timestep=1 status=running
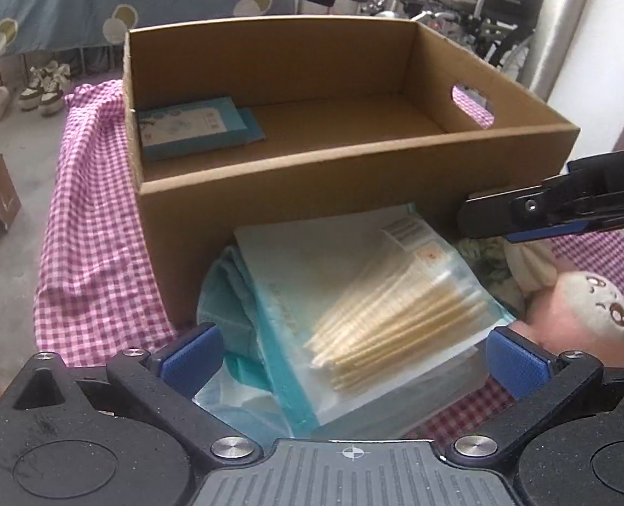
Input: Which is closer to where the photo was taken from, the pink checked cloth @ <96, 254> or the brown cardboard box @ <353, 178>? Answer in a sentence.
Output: The nearer to the camera, of the pink checked cloth @ <96, 254> and the brown cardboard box @ <353, 178>, is the brown cardboard box.
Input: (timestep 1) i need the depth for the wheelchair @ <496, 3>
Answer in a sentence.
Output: Looking through the camera, the wheelchair @ <496, 3> is about 103.1 centimetres away.
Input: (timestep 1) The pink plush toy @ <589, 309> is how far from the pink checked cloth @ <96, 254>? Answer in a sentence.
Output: From the pink checked cloth @ <96, 254> to the pink plush toy @ <589, 309> it is 35.7 centimetres.
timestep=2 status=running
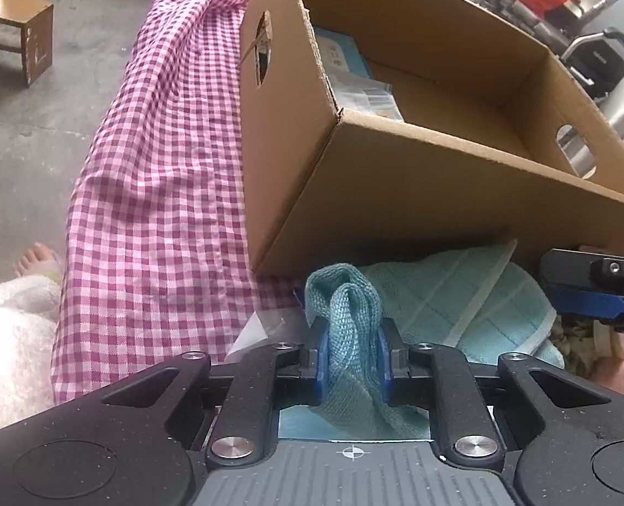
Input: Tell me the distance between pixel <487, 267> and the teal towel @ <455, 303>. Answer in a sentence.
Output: Measured in 3D, the distance from pixel <487, 267> to the teal towel @ <455, 303> is 3.4 centimetres.
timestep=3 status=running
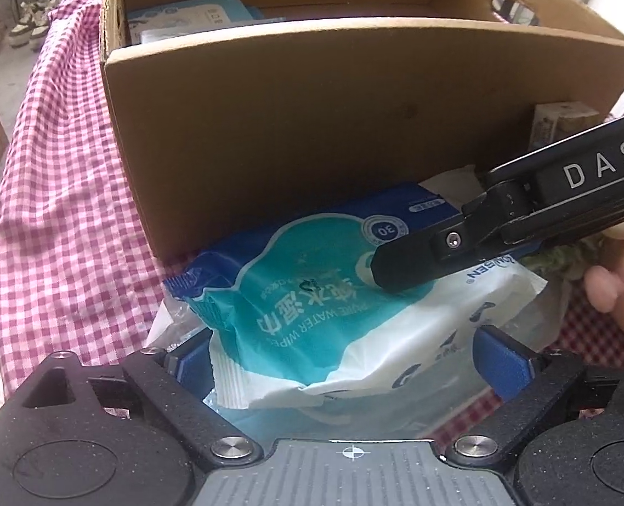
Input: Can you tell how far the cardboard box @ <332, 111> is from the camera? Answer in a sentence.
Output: From the lens, the cardboard box @ <332, 111> is about 16.3 centimetres away.
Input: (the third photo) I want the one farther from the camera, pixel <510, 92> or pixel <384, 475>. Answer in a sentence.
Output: Given pixel <510, 92> and pixel <384, 475>, the farther one from the lens is pixel <510, 92>.
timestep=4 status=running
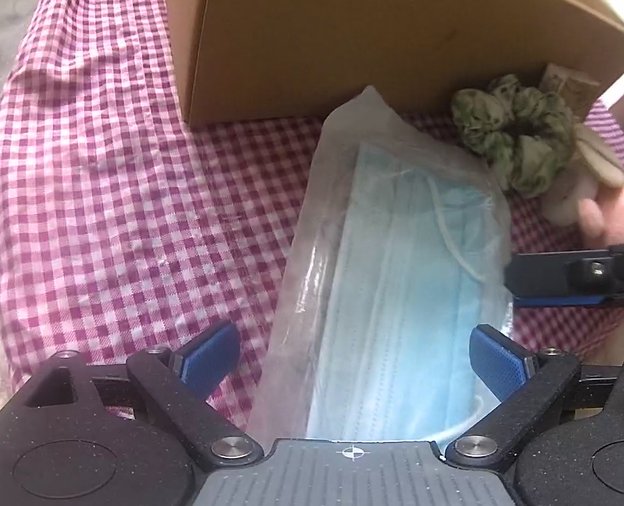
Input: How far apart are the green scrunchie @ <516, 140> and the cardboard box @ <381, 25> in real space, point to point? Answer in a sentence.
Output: The 3D distance between the green scrunchie @ <516, 140> and the cardboard box @ <381, 25> comes to 12.1 centimetres.
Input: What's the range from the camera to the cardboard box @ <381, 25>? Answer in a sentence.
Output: The picture puts the cardboard box @ <381, 25> at a depth of 16.6 centimetres.
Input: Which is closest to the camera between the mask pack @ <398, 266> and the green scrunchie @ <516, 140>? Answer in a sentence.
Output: Between the mask pack @ <398, 266> and the green scrunchie @ <516, 140>, the one that comes first in depth is the mask pack.
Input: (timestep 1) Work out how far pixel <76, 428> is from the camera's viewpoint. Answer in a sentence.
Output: The depth at pixel <76, 428> is 6.2 centimetres.
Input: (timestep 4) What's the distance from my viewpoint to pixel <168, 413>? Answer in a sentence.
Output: Looking through the camera, pixel <168, 413> is about 7.2 centimetres away.
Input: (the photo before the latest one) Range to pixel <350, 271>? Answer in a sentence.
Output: Measured from the camera, pixel <350, 271> is 15.1 centimetres away.
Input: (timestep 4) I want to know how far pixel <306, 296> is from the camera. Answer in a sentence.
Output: From where the picture was taken, pixel <306, 296> is about 17.3 centimetres away.
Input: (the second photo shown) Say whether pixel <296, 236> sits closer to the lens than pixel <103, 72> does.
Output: yes
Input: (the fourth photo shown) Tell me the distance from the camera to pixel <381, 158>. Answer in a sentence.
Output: The distance from the camera to pixel <381, 158> comes out to 21.7 centimetres.
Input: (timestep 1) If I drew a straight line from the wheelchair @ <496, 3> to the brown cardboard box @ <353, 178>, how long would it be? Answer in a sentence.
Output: The distance of the wheelchair @ <496, 3> from the brown cardboard box @ <353, 178> is about 122.4 centimetres.
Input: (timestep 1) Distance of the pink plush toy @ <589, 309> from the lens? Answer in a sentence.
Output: The pink plush toy @ <589, 309> sits 21.8 centimetres from the camera.
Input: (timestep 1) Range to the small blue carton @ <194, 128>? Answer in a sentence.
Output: From the lens, the small blue carton @ <194, 128> is about 38.5 centimetres away.
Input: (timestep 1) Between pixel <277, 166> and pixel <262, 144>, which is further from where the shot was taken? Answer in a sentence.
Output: As for pixel <262, 144> and pixel <277, 166>, the farther away is pixel <262, 144>.
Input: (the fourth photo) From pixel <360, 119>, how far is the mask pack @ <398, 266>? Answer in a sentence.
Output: Taking depth into account, pixel <360, 119> and the mask pack @ <398, 266> are 8.5 centimetres apart.
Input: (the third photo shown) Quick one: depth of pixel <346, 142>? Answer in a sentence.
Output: By my estimate, pixel <346, 142> is 18.2 centimetres from the camera.
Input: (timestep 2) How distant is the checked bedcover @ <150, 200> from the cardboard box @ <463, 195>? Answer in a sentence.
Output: Between the cardboard box @ <463, 195> and the checked bedcover @ <150, 200>, the distance is 16.6 centimetres.
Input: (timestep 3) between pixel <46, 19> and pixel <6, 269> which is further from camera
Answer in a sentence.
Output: Of pixel <46, 19> and pixel <6, 269>, the camera is farther from pixel <46, 19>.
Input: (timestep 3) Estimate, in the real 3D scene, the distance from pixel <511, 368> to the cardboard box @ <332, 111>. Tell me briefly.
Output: Straight-line distance, pixel <511, 368> to the cardboard box @ <332, 111>: 11.9 centimetres.
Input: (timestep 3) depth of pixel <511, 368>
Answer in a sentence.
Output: The depth at pixel <511, 368> is 10.1 centimetres.
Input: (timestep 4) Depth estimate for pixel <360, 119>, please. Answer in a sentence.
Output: The camera sees pixel <360, 119> at a depth of 21.7 centimetres.
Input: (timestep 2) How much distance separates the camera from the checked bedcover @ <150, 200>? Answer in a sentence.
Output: The camera sees the checked bedcover @ <150, 200> at a depth of 21.7 centimetres.
